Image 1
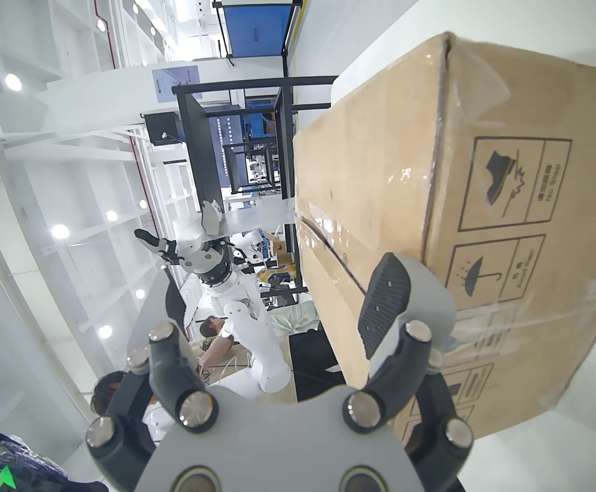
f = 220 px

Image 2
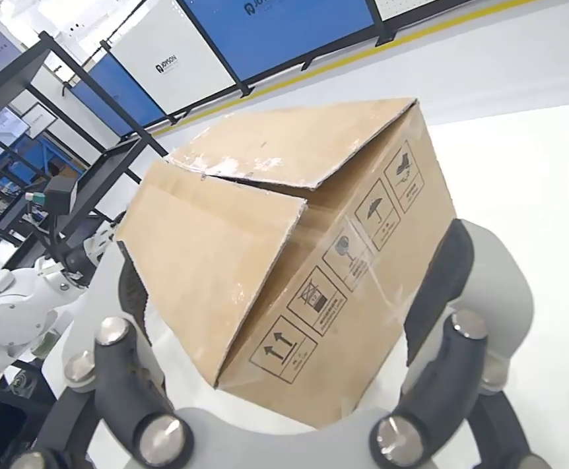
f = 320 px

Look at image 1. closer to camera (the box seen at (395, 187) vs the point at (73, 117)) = The box seen at (395, 187)
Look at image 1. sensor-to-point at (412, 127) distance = 4 inches
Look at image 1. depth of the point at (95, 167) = 152 inches
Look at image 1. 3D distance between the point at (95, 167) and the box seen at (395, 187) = 215 inches
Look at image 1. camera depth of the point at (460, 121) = 3 inches
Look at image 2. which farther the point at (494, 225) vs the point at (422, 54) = The point at (422, 54)
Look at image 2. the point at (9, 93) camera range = 35 inches
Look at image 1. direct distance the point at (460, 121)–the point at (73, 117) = 186 inches
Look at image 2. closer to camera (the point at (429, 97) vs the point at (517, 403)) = The point at (517, 403)
